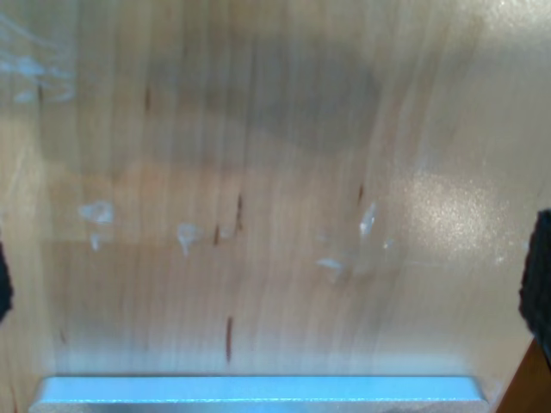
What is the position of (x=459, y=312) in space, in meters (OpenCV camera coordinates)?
(0.051, 0.031, 0.152)

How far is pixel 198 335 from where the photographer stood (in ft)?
0.474

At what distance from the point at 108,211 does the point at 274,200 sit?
38 millimetres

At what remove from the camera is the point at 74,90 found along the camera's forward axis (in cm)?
10.7

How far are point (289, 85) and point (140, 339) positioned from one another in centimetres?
8.0

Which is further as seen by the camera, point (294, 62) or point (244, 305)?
point (244, 305)

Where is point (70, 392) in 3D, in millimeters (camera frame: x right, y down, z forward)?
(-58, 52, 145)

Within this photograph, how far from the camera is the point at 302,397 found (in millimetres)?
155

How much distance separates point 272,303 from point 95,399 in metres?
0.055

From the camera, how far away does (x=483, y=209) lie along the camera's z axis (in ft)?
0.440

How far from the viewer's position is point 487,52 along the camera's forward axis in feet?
0.371

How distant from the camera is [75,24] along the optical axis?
10.1 cm

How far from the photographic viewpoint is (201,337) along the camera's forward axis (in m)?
0.145

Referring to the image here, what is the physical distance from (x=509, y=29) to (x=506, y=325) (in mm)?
88

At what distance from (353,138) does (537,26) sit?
0.147 ft

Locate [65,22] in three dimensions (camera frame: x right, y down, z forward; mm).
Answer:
(-41, -35, 101)

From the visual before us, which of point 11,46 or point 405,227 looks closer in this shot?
point 11,46

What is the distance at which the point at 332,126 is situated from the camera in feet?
0.386

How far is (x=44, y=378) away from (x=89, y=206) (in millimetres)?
58

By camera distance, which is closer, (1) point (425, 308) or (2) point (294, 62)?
(2) point (294, 62)

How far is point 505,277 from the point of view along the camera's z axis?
0.482ft
